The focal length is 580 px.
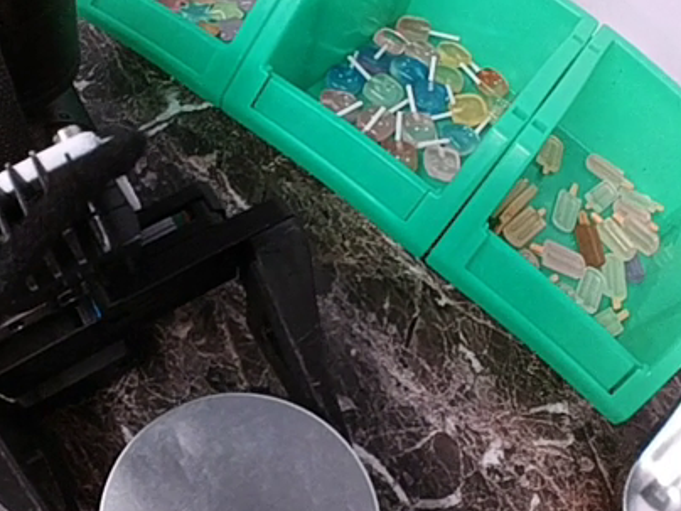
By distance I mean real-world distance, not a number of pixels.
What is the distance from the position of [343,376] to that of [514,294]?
0.083 metres

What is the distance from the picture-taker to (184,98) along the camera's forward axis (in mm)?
305

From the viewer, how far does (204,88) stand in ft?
0.884

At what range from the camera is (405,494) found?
0.230 m

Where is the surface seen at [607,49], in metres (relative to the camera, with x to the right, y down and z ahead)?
(0.151, -0.117, 0.290)

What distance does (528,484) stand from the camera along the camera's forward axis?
0.243m

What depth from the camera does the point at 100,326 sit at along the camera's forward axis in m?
0.178

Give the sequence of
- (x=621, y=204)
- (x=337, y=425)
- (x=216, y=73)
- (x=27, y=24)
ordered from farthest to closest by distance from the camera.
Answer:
(x=621, y=204), (x=216, y=73), (x=337, y=425), (x=27, y=24)

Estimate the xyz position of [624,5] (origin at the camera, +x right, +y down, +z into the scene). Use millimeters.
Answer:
(243, -214, 424)

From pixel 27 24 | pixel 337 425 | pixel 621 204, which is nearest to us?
pixel 27 24

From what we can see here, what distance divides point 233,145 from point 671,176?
0.869 ft

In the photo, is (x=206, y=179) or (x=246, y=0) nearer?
(x=206, y=179)

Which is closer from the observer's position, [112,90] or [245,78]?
[245,78]

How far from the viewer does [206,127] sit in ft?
0.978

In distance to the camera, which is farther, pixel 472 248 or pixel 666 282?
pixel 666 282

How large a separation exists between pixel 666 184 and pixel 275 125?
0.246m

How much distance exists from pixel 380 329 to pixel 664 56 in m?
0.363

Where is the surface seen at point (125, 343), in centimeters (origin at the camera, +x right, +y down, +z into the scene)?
(-7.9, 3.2, 20.0)

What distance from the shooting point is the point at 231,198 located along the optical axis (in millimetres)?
280

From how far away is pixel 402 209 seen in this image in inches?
9.95

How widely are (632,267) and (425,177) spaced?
134mm

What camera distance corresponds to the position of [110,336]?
0.189 meters

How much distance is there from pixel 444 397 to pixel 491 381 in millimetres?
27
